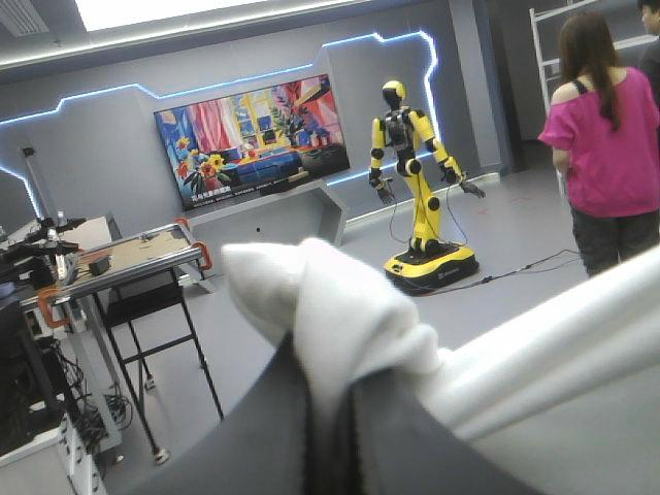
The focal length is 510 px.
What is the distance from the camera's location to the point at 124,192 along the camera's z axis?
15.860 ft

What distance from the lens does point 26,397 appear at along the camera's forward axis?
1.89 m

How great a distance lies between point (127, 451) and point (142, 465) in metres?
0.19

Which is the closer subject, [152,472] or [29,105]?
[152,472]

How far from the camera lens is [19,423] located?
1793 millimetres

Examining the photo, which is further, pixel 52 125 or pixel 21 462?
pixel 52 125

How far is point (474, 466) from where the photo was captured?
64 millimetres

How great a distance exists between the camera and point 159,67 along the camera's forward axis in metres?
4.85

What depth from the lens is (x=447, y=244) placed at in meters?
3.80

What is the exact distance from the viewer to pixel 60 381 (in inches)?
92.30

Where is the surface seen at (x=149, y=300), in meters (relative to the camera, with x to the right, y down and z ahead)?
(-0.896, 0.399, 2.587)

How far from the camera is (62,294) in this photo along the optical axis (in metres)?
2.15

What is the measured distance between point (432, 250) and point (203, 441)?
381.5 centimetres

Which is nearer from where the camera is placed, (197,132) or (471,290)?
(471,290)

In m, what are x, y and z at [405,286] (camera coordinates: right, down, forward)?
(0.571, 0.464, 3.668)

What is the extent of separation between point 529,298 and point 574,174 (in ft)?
4.24

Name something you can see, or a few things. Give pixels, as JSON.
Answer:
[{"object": "white T-shirt", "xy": [340, 310]}]

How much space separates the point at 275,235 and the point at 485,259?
2139 mm
